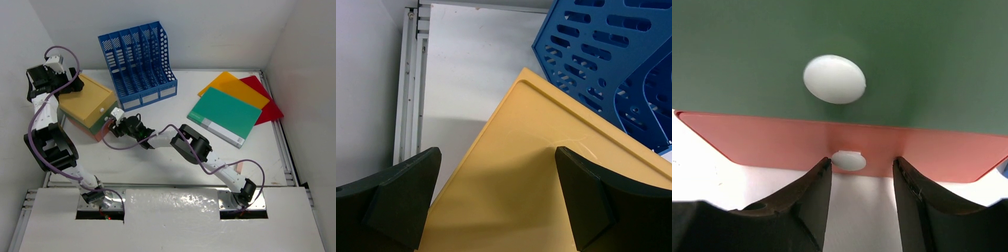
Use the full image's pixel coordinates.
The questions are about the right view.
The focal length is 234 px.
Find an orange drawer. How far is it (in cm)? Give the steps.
Location: (761, 142)
Edges: (702, 138), (1004, 160)
Size in the image = √((1004 − 702)² + (160 − 138)²) = 303 px
Real size ≈ 18.1 cm
Distance = focal length × real size / size in the image = 234 × 18.1 / 303 = 14.0 cm
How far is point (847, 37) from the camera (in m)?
0.072
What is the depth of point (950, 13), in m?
0.063
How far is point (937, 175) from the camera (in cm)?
16.3
